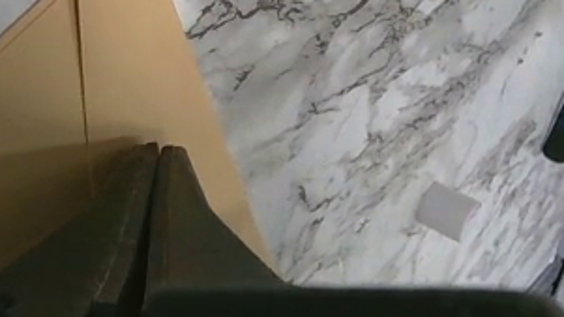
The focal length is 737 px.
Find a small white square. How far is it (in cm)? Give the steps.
Location: (444, 211)
Opposite edges: (423, 199), (467, 221)
Size in pixels = √((467 - 423)² + (221 - 199)²) = 49 px
Real size ≈ 2.0 cm
Depth = focal length · real size / size in pixels = 737 · 2.0 / 49 = 30.1 cm
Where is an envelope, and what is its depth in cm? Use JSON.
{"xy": [4, 164], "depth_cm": 12.3}
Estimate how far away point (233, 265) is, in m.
0.086
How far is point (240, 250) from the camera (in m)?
0.092
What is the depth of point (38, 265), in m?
0.087
